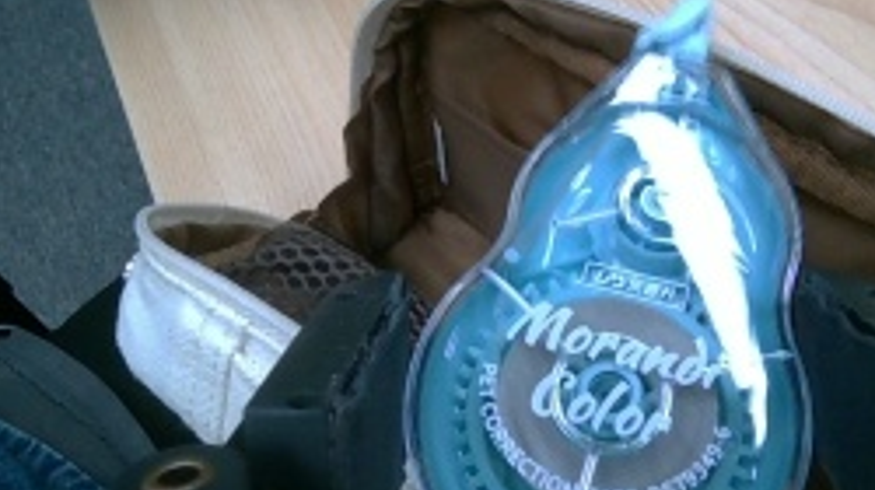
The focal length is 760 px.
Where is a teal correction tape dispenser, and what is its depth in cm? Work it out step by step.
Pixel: (607, 418)
Edge pixels: (431, 317), (787, 303)
Apparent size = sqrt((787 - 431)**2 + (317 - 303)**2) = 356 px
True size ~ 4.2 cm
Depth = focal length * true size / apparent size = 760 * 4.2 / 356 = 9.0 cm
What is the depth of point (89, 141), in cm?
108.2
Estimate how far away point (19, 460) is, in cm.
25.6
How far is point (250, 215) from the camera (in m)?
0.195
